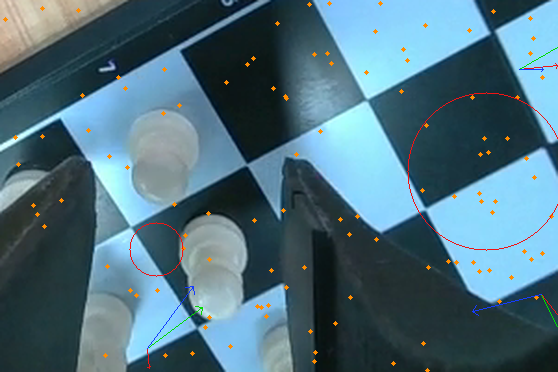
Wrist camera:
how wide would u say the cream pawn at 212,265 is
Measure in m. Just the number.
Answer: 0.015
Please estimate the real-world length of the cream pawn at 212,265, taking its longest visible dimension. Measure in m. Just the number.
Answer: 0.023
